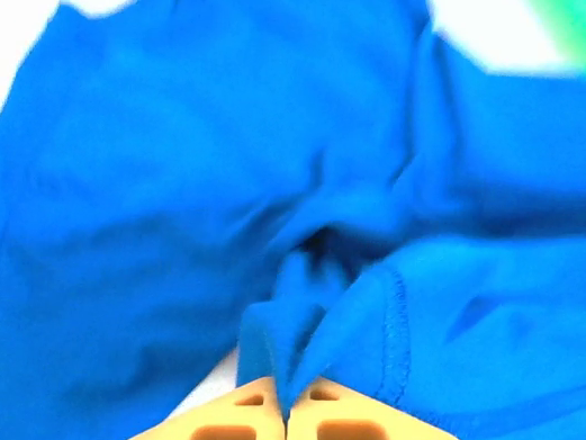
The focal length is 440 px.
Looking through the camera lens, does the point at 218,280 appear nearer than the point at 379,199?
Yes

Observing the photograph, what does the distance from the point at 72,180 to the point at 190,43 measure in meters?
0.149

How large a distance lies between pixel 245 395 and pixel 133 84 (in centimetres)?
30.2

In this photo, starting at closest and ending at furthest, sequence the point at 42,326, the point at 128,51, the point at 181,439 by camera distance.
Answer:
the point at 181,439 < the point at 42,326 < the point at 128,51

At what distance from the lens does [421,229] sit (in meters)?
0.301

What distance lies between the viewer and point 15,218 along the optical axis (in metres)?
0.272

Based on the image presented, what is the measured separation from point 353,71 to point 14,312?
303 millimetres

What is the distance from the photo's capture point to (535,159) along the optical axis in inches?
12.52

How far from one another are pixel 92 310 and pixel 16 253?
0.059m

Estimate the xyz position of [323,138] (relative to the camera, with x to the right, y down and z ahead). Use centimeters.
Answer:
(2.3, -6.1, 33.6)

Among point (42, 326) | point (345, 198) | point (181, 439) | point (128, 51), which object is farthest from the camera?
point (128, 51)

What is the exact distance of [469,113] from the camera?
33.8 centimetres

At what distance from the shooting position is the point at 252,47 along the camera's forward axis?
1.200 feet

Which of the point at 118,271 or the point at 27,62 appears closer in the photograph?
the point at 118,271

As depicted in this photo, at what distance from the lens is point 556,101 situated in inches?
13.70

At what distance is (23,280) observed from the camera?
25.9 cm

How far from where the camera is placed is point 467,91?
0.350 metres

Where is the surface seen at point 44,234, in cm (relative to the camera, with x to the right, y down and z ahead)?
(-15.5, 0.9, 26.7)

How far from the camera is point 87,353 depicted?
0.250 m

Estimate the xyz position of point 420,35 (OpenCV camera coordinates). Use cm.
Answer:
(11.3, -16.3, 39.6)

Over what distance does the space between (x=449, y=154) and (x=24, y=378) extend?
1.030 ft

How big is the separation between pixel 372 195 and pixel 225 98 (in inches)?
5.31

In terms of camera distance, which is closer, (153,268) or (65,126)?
(153,268)
